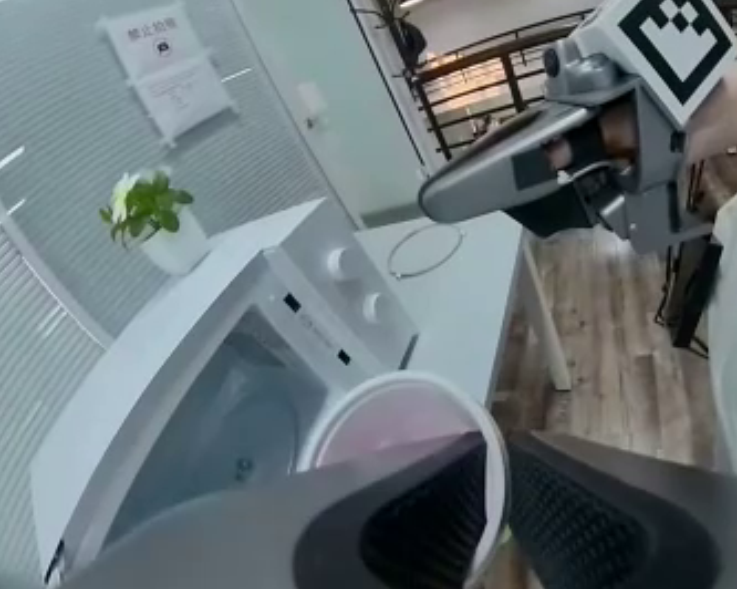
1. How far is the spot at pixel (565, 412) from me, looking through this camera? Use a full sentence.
The distance from the camera to the spot at pixel (565, 412) is 1.0m.
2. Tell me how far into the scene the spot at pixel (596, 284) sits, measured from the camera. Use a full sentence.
The spot at pixel (596, 284) appears at a camera distance of 1.2m.
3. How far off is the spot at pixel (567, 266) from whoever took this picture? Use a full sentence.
The distance between the lens and the spot at pixel (567, 266) is 1.4m.
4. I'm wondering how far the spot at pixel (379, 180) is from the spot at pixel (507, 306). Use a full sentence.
The segment joining the spot at pixel (507, 306) and the spot at pixel (379, 180) has a length of 1.8m.
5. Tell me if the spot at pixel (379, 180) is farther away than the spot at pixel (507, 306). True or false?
true
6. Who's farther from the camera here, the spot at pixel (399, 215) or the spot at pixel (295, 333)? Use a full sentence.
Of the spot at pixel (399, 215) and the spot at pixel (295, 333), the more distant from the viewpoint is the spot at pixel (399, 215).
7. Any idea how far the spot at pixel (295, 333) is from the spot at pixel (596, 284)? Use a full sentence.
The distance of the spot at pixel (295, 333) from the spot at pixel (596, 284) is about 1.3m.
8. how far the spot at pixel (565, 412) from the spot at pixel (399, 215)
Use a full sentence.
The vector from the spot at pixel (565, 412) to the spot at pixel (399, 215) has a length of 1.7m.
